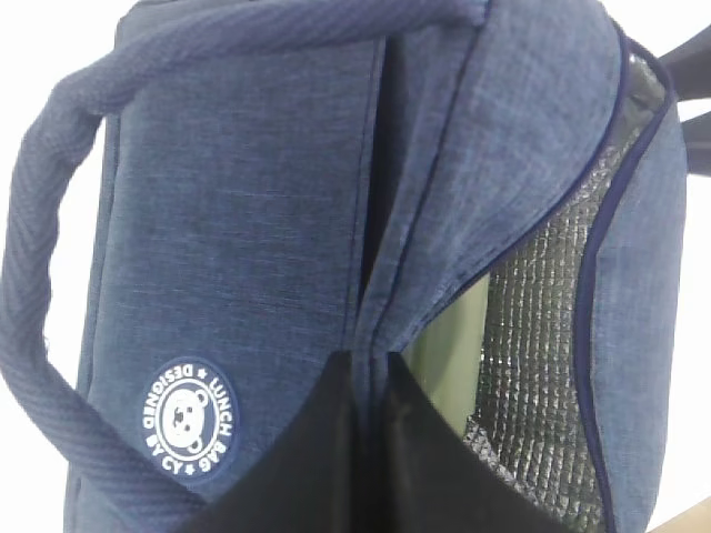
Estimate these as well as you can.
Check whether the distance from the camera to the spot at pixel (343, 448) exceeds 100 millimeters. Return a boolean.
false

Which is at less depth: the spot at pixel (466, 456) or the spot at pixel (390, 368)? Tell me briefly.
the spot at pixel (466, 456)

What's the distance from my viewpoint to the spot at pixel (321, 450) (millimeters)? Tell me briefly.
80 millimeters from the camera.

